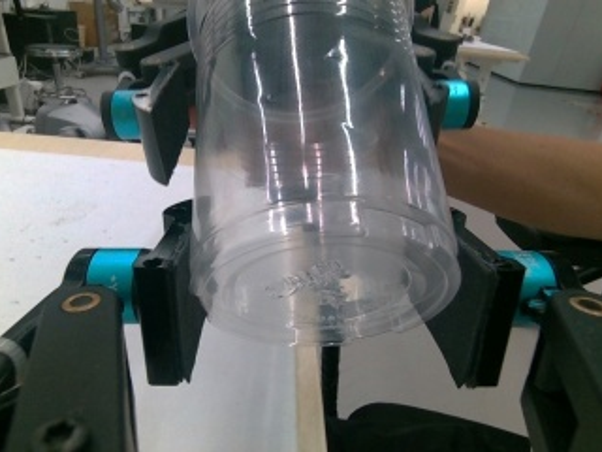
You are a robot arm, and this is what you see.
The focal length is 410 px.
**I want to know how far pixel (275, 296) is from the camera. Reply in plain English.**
The range from the camera to pixel (275, 296) is 3.2 inches.

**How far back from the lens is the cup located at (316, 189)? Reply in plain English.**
The cup located at (316, 189) sits 2.9 inches from the camera.

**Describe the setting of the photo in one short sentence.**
It looks like an indoor lab or workshop with tables and equipment.

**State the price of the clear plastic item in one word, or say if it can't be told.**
Unknown

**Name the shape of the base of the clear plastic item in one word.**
Round

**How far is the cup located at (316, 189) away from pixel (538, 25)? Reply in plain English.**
The straight-line distance between the cup located at (316, 189) and pixel (538, 25) is 212.8 inches.

